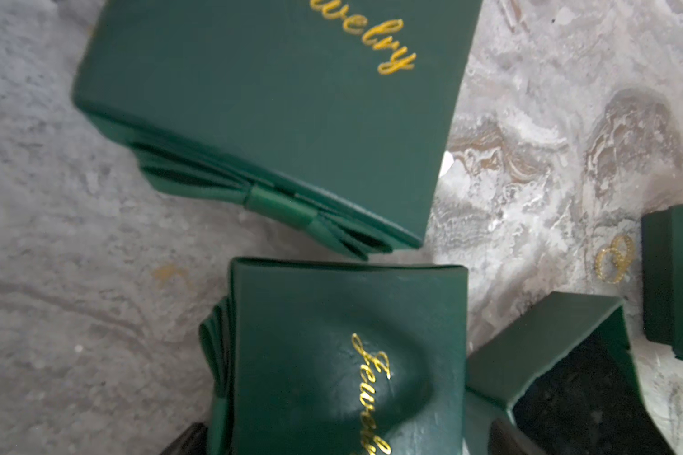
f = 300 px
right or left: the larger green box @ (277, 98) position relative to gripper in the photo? left
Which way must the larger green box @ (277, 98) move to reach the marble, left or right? right
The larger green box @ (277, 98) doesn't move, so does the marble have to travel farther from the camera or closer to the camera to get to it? closer
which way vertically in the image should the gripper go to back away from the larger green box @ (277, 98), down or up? down
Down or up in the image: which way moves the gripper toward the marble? up
